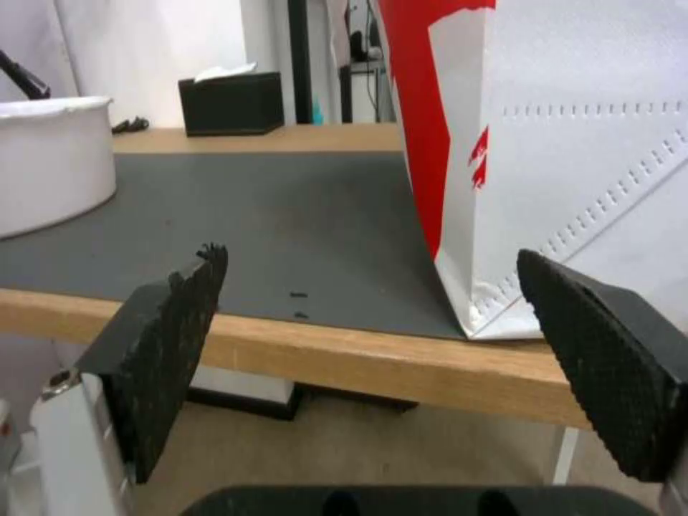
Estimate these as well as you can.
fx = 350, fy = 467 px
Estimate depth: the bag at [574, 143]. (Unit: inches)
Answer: It's about 7.5 in away.
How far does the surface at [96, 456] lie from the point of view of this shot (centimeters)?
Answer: 6.2 cm.
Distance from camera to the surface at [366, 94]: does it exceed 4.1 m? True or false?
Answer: False
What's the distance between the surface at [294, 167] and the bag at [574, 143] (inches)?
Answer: Around 16.7 in.
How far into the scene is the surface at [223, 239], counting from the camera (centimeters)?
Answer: About 36.9 cm.
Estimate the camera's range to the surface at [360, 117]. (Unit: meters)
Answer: It's 2.010 m away.
